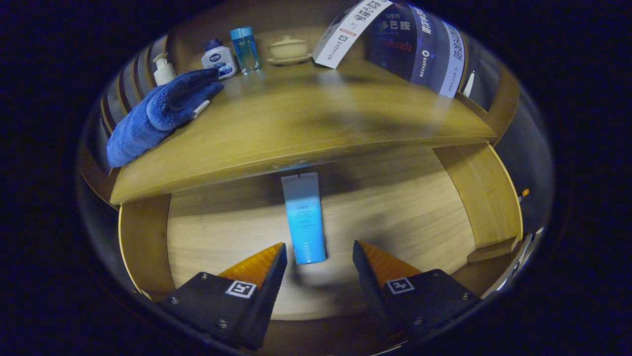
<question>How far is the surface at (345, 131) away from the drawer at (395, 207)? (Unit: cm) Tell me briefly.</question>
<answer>From the surface at (345, 131) to the drawer at (395, 207) it is 13.8 cm.</answer>
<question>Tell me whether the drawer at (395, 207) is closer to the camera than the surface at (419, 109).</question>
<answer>Nope</answer>
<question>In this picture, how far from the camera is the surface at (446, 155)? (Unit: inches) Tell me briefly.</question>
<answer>From where the picture was taken, the surface at (446, 155) is about 7.8 in away.</answer>
